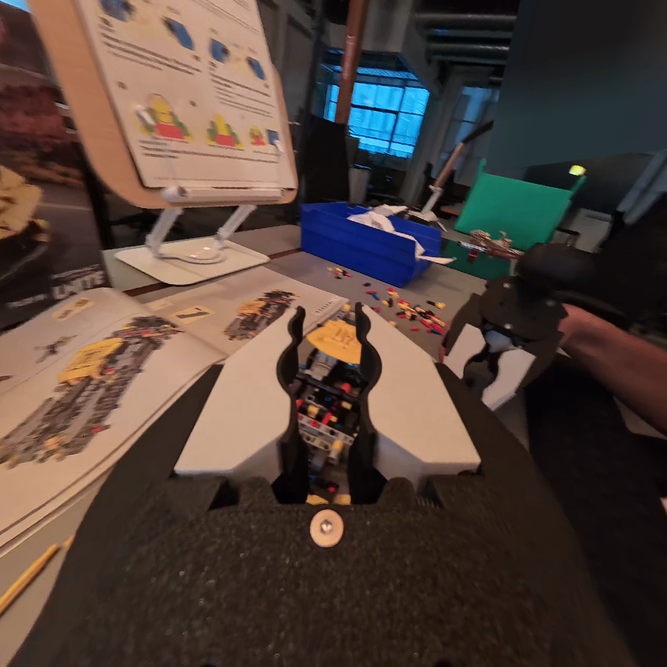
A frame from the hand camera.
[request] What's the camera depth reading for pixel (131, 218), in inches? Number only.
[reply] 87.9
[request] Estimate depth: pixel (339, 35). Answer in inches. Number only.
[reply] 184.3
[request] pixel (661, 632) further from lens than pixel (415, 301)
Return a boolean.
[reply] false
[request] What is the depth value of pixel (512, 283), in inches? Number only.
[reply] 11.0
[request] Of pixel (158, 185) and pixel (240, 185), which has the smaller depth?
[reply] pixel (158, 185)
[request] What is the direct line distance between pixel (415, 301) and pixel (158, 185), in inches? Number only.
[reply] 17.3
